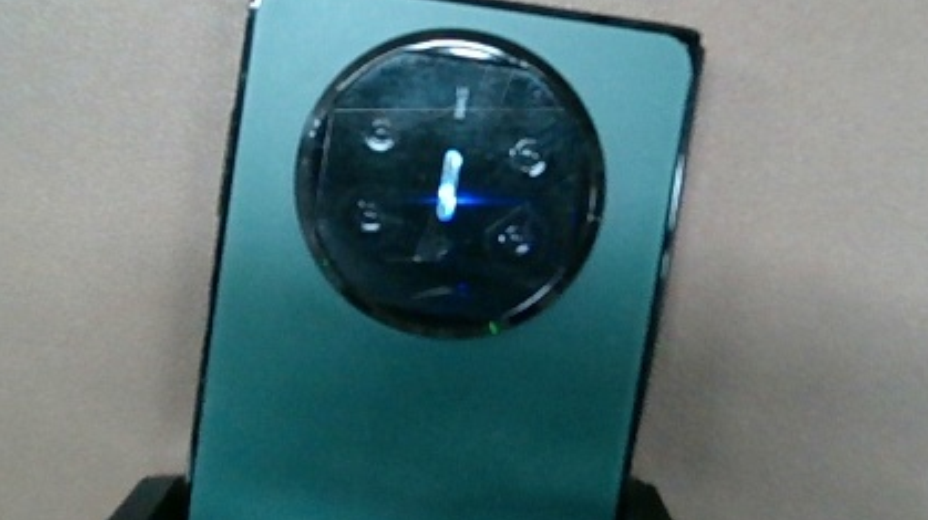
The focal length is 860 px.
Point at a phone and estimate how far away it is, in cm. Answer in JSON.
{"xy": [452, 173], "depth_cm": 12.8}
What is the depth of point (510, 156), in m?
0.128
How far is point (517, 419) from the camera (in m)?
0.132
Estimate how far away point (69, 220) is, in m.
0.147
